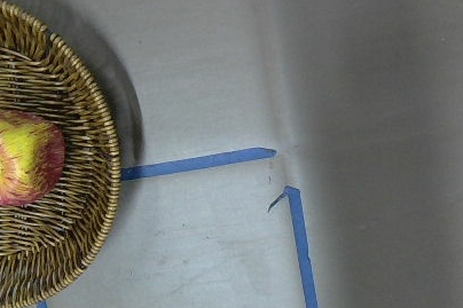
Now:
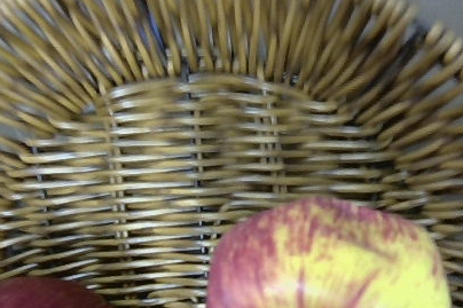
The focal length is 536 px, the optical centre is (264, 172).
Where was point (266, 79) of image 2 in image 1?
[8, 48]
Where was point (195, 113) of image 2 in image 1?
out of view
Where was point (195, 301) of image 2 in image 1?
out of view
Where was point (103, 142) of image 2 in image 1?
out of view
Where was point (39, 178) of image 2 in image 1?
out of view
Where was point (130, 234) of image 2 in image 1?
out of view
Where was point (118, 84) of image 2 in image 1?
out of view
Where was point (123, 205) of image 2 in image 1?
out of view
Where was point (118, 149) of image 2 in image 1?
out of view
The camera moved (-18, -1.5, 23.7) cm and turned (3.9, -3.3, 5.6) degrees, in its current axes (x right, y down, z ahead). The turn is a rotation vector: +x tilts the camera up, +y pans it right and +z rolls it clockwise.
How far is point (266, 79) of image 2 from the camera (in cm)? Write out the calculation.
Same point in image 1: (8, 48)
Lens distortion: small
With the camera's turn undone = (8, 48) rotated by (-3.9, 3.3, -5.6) degrees = (39, 112)
Disparity in x = 39 - 266 = -227 px
Pixels from centre = 39 - 264 = -225 px
Depth = (focal length * move right - pixels from centre * move ahead) / disparity = (536 * (-18) - (-225) * 23.7) / (-227) = (-9648 - (-5332.5)) / (-227) = -4315.5 / (-227) = 19.0 cm
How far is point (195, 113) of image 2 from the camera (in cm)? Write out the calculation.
Same point in image 1: out of view, so can't triangulate
Depth by eye: about 19.8 cm
